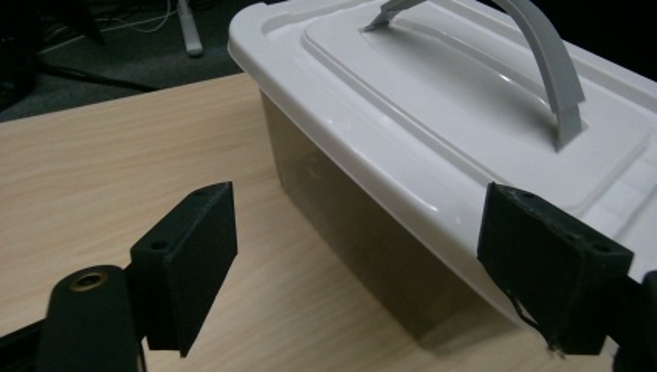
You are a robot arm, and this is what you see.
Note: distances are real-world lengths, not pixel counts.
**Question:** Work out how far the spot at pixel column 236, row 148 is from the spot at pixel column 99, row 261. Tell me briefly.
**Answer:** Close to 14.0 centimetres.

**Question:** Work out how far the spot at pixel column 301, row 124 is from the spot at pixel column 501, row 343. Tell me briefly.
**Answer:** Close to 19.0 centimetres.

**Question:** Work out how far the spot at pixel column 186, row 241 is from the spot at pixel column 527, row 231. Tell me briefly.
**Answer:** Close to 7.7 centimetres.

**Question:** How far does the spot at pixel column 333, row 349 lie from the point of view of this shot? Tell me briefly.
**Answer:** That's 21.0 centimetres.

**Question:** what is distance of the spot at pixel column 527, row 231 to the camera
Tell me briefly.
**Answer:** Close to 7.9 centimetres.

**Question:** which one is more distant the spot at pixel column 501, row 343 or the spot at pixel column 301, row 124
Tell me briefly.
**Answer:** The spot at pixel column 501, row 343 sits farther back.

